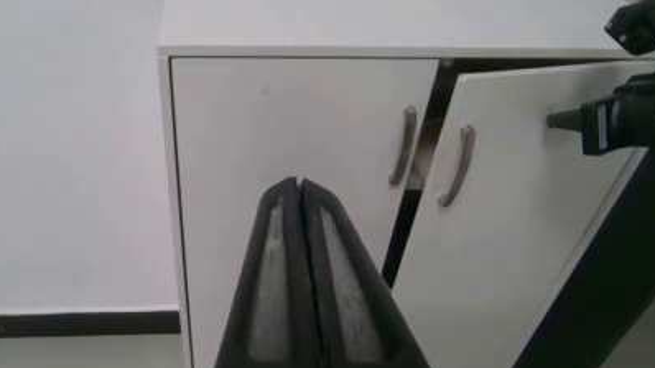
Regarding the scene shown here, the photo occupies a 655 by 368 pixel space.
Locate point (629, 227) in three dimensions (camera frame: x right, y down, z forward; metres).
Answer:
(0.432, 0.066, 0.851)

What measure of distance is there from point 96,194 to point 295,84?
52.9 centimetres

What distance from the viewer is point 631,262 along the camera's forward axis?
2.774 ft

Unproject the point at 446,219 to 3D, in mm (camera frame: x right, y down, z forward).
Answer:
(135, 42, 652)

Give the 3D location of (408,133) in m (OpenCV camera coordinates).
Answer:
(0.078, -0.049, 0.558)

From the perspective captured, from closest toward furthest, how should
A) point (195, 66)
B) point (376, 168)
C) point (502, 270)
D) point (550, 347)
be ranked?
point (195, 66)
point (376, 168)
point (502, 270)
point (550, 347)

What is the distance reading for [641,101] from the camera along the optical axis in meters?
0.44

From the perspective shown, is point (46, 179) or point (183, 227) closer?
point (183, 227)

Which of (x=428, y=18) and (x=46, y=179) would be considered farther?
(x=46, y=179)

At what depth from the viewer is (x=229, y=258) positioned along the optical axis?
619 mm

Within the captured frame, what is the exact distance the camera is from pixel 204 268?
2.048 feet

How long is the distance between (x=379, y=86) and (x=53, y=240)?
2.281 feet

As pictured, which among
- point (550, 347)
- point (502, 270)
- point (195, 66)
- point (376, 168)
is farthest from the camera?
point (550, 347)

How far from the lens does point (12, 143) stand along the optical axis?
79.3 cm

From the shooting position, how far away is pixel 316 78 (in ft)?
1.65

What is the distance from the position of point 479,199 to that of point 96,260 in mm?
693

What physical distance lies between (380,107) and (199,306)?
33.3 cm

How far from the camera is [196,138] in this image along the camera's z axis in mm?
509

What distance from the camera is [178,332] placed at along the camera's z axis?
1.12m

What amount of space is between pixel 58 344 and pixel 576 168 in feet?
3.25

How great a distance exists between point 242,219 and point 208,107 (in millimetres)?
145

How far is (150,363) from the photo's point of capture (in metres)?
1.06

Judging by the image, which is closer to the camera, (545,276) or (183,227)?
(183,227)
